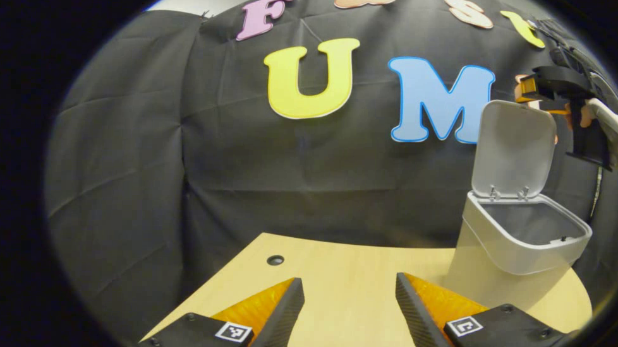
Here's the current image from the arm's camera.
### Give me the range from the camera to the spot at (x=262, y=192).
Around 1112 millimeters.

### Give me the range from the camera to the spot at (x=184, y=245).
Around 1129 millimeters.

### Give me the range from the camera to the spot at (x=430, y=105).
Around 735 millimeters.

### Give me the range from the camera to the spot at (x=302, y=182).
Around 1025 millimeters.

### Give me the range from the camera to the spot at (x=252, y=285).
Around 691 millimeters.

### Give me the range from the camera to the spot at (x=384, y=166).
Around 875 millimeters.

